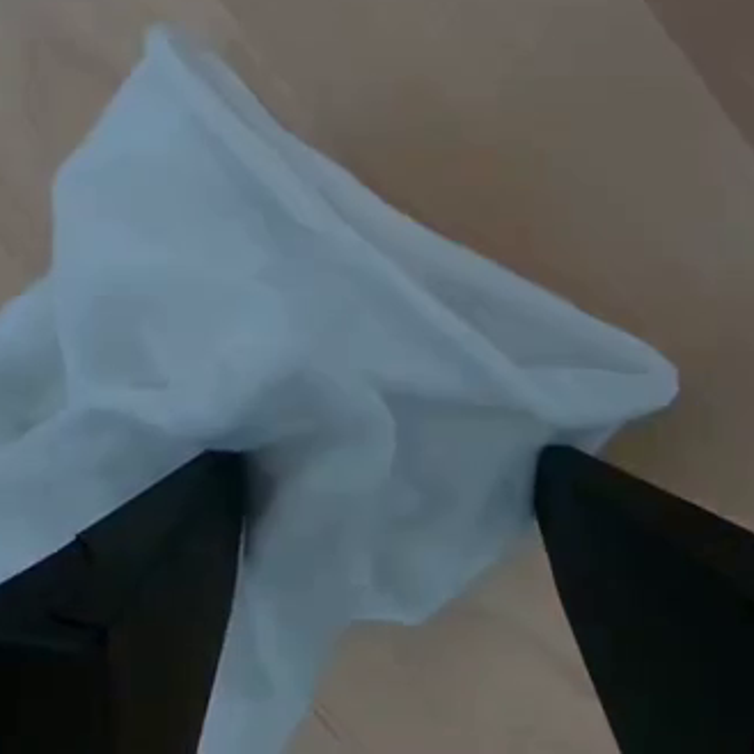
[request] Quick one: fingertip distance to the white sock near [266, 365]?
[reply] 24 millimetres
